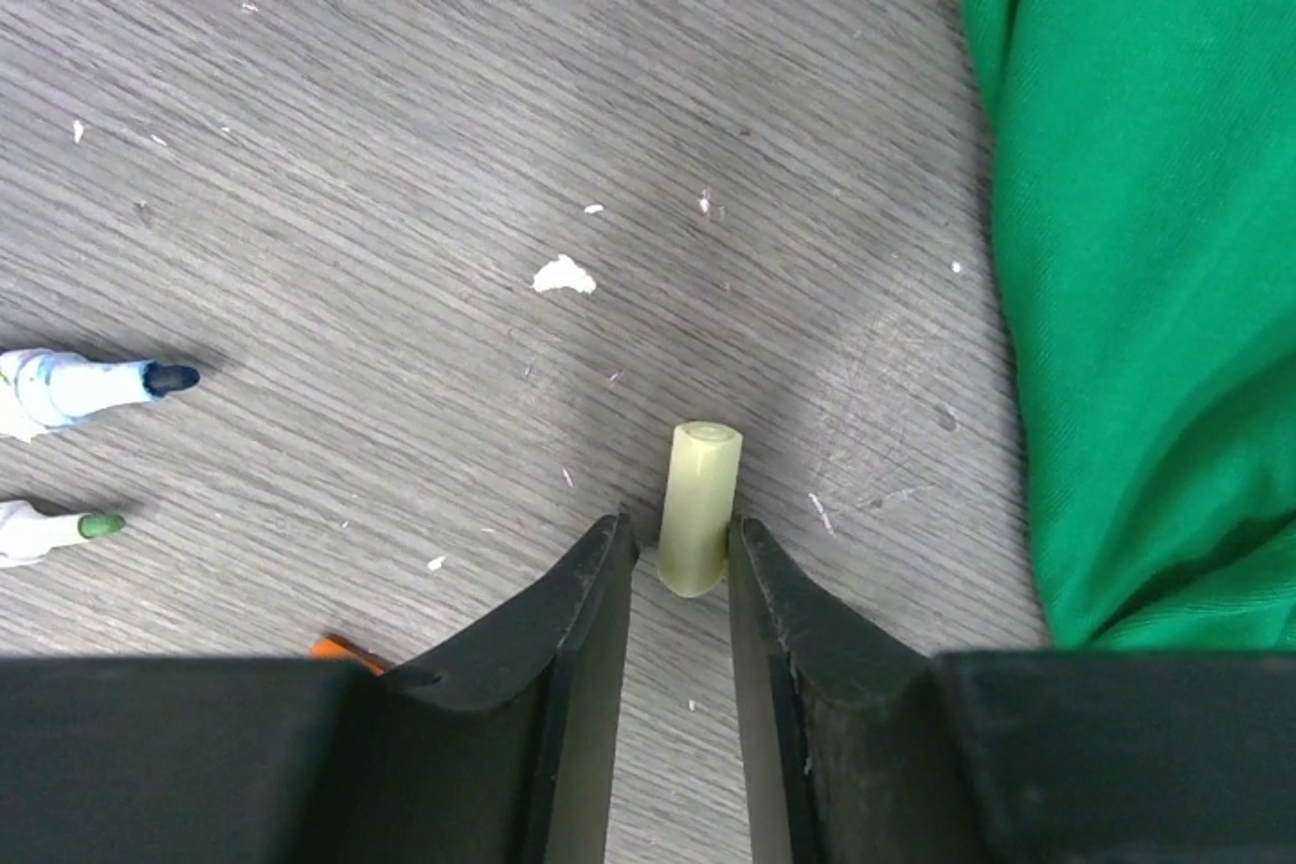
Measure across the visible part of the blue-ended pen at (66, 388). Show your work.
True size ≈ 1.2 cm
Endpoints: (66, 354), (68, 426)
Apparent size = √((68 − 66)² + (426 − 354)²) = 72 px
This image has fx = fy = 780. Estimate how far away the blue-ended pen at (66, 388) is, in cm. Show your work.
Distance from the camera = focal length × true size / apparent size = 780 × 1.2 / 72 = 13.0 cm
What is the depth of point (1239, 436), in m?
0.123
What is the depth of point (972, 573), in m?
0.153
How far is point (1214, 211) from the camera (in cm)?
11.4
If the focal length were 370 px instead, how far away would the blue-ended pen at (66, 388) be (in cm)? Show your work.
Distance from the camera = focal length × true size / apparent size = 370 × 1.2 / 72 = 6.2 cm
